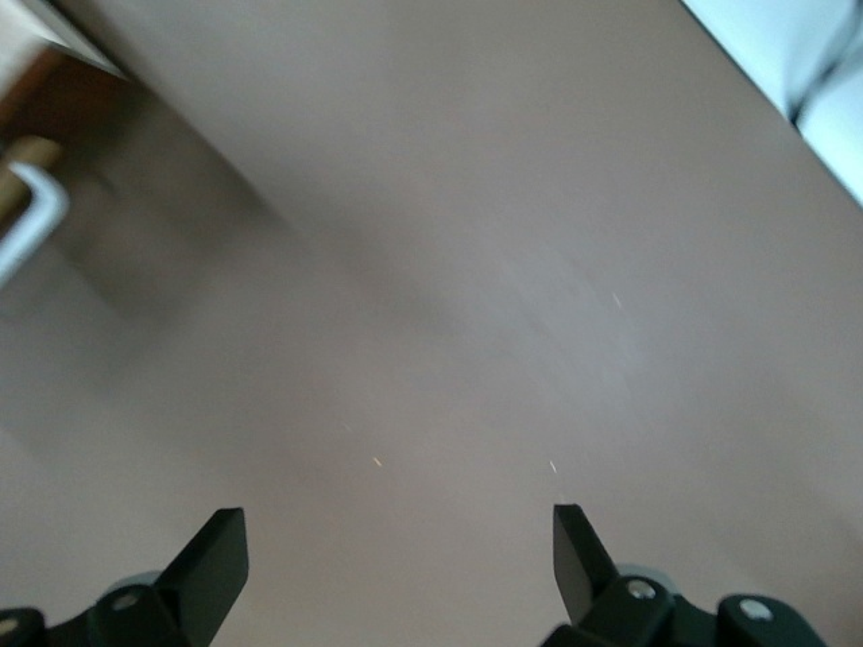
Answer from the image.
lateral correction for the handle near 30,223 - left
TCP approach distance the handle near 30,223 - 8.0 in
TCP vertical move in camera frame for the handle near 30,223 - up
